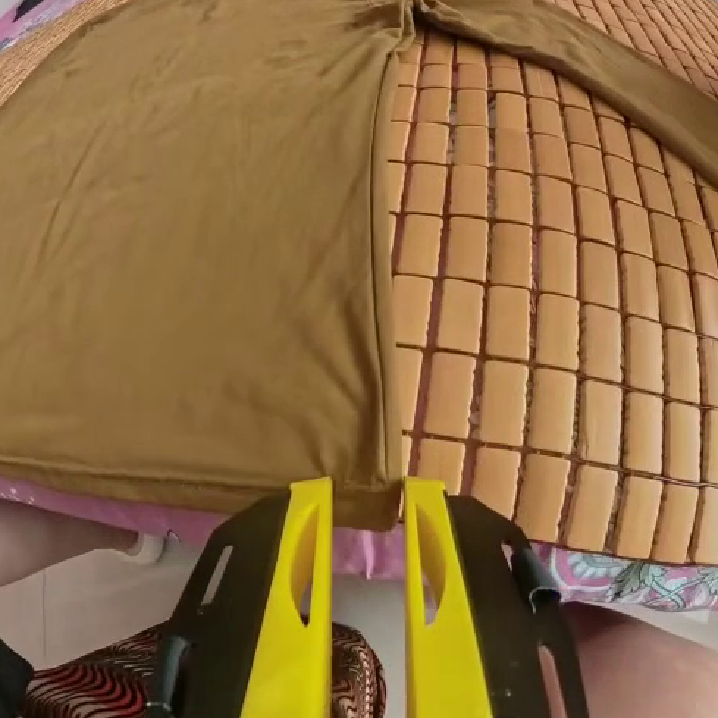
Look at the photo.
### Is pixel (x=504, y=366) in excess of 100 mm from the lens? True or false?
True.

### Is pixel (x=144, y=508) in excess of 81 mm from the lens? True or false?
True.

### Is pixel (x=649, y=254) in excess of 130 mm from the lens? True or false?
True.

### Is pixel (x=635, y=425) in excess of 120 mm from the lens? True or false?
True.

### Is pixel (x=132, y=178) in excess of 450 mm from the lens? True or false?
False.

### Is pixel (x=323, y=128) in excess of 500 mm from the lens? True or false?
False.

